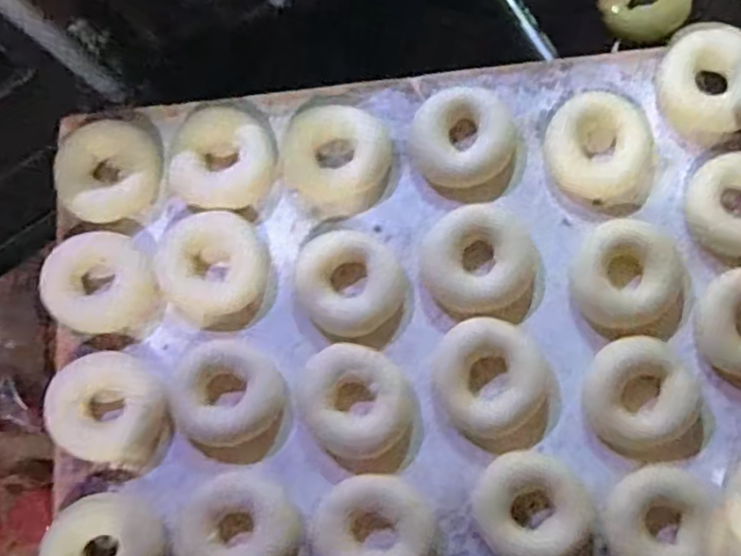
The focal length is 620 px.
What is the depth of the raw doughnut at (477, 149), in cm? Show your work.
Edge pixels: (407, 139), (517, 138)
Physical size ≈ 9.1 cm
Apparent size = √((517 − 407)² + (139 − 138)²) = 110 px
Depth = focal length × physical size ÷ apparent size = 620 × 9.1 ÷ 110 = 51.3 cm
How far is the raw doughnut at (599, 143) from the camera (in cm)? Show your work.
Edge pixels: (601, 91), (601, 209)
Physical size ≈ 9.6 cm
Apparent size = 209 − 91 = 118 px
Depth = focal length × physical size ÷ apparent size = 620 × 9.6 ÷ 118 = 50.4 cm
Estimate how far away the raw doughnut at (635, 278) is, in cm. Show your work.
Edge pixels: (628, 218), (628, 335)
Physical size ≈ 9.3 cm
Apparent size = 335 − 218 = 117 px
Depth = focal length × physical size ÷ apparent size = 620 × 9.3 ÷ 117 = 49.3 cm
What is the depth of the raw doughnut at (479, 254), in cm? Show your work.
Edge pixels: (418, 261), (540, 261)
Physical size ≈ 9.7 cm
Apparent size = 540 − 418 = 122 px
Depth = focal length × physical size ÷ apparent size = 620 × 9.7 ÷ 122 = 49.3 cm
